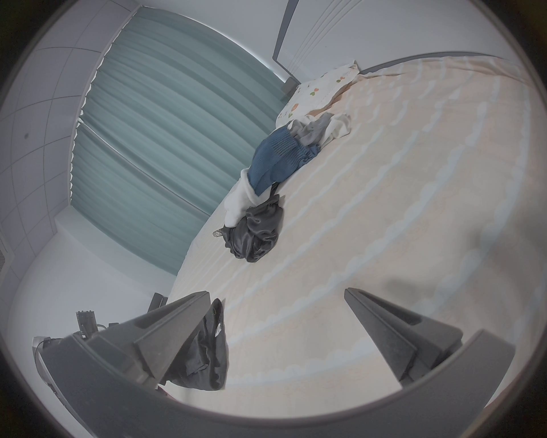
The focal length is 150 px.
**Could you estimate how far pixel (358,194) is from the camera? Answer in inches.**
7.7

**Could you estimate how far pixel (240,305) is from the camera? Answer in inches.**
10.5

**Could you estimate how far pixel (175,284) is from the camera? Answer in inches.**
43.4

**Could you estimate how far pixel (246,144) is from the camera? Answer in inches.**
56.6

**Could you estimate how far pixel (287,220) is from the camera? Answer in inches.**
12.0

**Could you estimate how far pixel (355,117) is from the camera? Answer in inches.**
11.8

